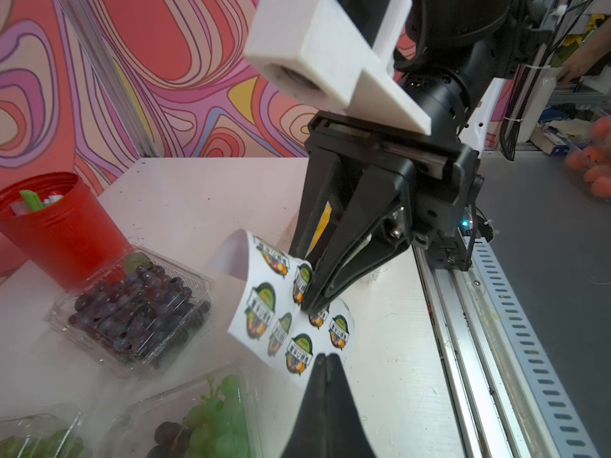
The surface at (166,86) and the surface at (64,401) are 65.8 cm apart.
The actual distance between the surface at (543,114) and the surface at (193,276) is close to 99.1 cm.
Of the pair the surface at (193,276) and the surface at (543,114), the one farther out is the surface at (543,114).
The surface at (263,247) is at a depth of 11.9 cm.
